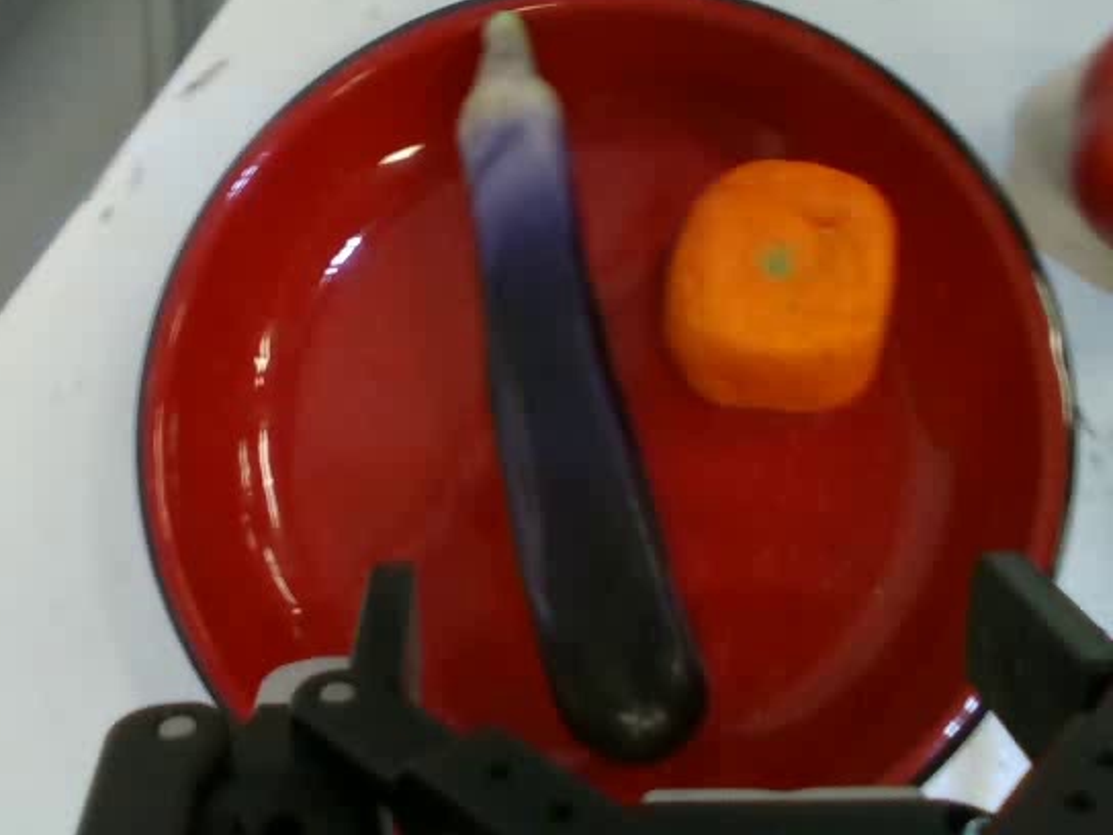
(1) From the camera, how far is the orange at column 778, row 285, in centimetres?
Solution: 30.9 centimetres
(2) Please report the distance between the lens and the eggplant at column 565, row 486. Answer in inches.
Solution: 12.3 inches
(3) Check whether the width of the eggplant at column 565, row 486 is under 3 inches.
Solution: yes
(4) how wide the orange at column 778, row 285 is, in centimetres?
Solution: 5.6 centimetres
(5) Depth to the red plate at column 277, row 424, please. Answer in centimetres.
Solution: 37.4 centimetres
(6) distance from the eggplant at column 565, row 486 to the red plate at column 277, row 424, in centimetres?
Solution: 10.3 centimetres
